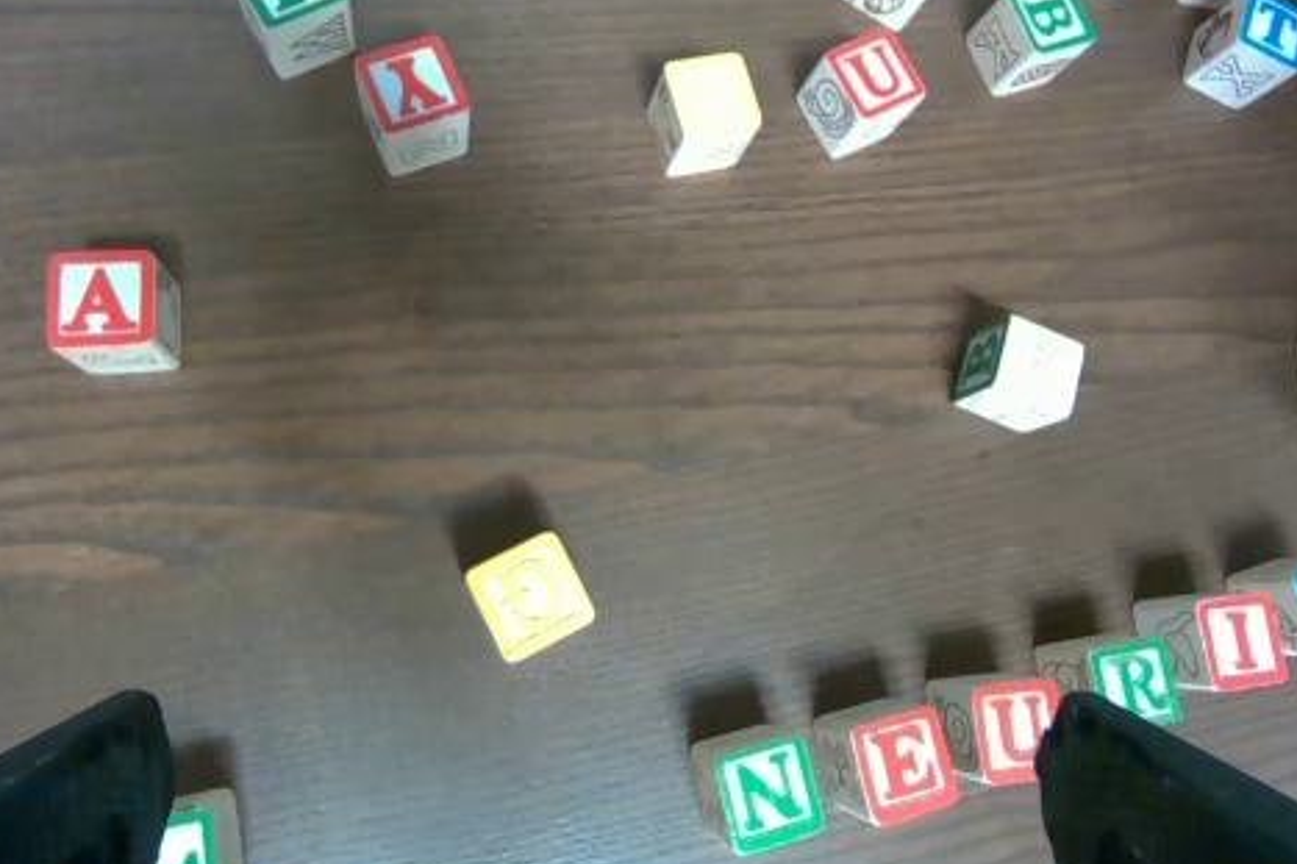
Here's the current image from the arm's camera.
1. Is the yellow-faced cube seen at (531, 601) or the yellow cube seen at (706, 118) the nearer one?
the yellow-faced cube
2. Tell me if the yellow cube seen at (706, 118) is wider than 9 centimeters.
no
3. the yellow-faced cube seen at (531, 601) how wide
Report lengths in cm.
3.1 centimeters
